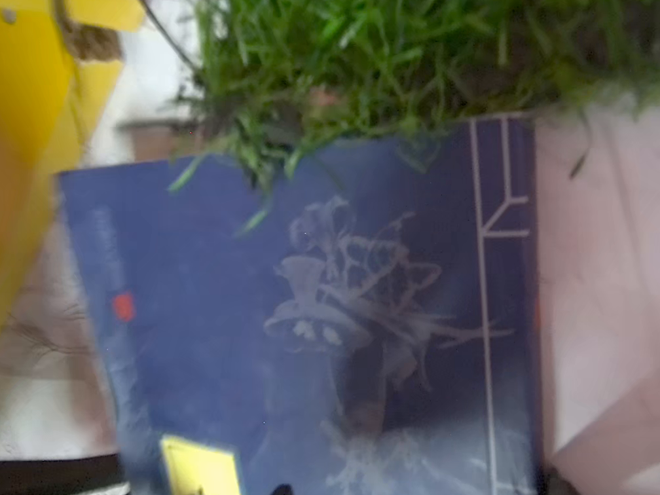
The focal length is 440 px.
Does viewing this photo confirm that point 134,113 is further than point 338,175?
Yes

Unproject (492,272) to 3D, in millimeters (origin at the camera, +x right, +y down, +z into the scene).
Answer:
(31, 4, 80)

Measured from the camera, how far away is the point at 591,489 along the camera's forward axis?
8.2cm

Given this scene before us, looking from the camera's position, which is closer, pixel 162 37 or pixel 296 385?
pixel 296 385

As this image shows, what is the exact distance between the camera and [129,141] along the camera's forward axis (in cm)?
16.4

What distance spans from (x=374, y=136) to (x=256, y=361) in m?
0.065

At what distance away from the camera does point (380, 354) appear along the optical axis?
0.098 meters

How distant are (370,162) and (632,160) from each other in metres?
0.049

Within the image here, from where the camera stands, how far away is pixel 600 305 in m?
0.075

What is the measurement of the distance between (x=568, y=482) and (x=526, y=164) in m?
0.062

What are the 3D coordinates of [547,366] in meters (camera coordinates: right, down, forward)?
(0.045, 0.023, 0.084)

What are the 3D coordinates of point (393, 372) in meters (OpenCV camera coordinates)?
(0.015, 0.026, 0.098)

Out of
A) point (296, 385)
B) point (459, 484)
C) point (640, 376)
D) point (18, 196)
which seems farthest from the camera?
point (18, 196)

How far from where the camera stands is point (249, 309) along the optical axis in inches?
4.72

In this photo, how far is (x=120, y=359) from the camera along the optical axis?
15.7 cm

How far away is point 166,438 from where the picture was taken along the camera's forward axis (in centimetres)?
15.3

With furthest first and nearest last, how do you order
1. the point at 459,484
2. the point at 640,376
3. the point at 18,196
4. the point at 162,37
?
the point at 18,196
the point at 162,37
the point at 459,484
the point at 640,376

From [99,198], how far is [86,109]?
0.126 ft

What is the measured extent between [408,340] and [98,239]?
0.336 feet

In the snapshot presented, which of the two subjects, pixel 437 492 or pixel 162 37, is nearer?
pixel 437 492

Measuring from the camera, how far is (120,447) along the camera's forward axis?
16.7 centimetres

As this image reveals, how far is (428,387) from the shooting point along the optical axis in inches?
3.66
